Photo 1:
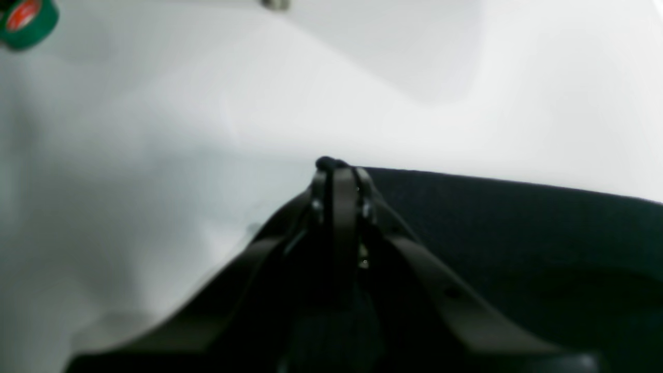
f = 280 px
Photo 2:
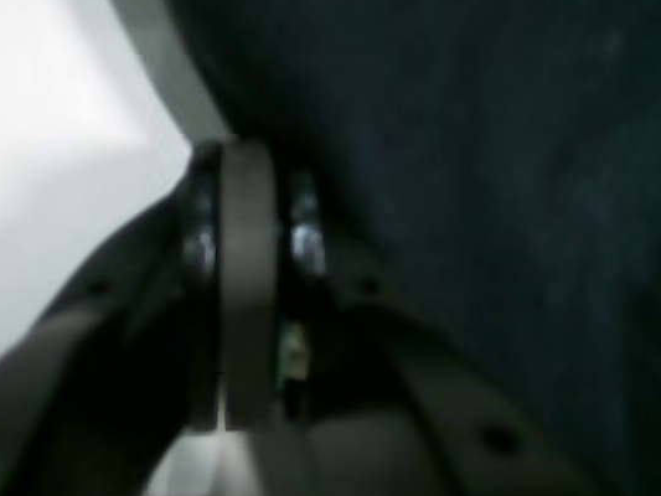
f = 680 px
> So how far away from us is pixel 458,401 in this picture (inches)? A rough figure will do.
3 inches
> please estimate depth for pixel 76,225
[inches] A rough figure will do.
5 inches
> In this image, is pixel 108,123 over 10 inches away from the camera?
No
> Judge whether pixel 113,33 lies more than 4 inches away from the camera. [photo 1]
Yes
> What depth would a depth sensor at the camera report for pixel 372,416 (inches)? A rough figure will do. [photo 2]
3 inches
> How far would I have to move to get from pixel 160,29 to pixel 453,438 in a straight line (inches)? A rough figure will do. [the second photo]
4 inches
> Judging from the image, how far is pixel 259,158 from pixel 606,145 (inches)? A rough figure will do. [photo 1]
12 inches
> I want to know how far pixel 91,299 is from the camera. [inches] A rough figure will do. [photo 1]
7 inches
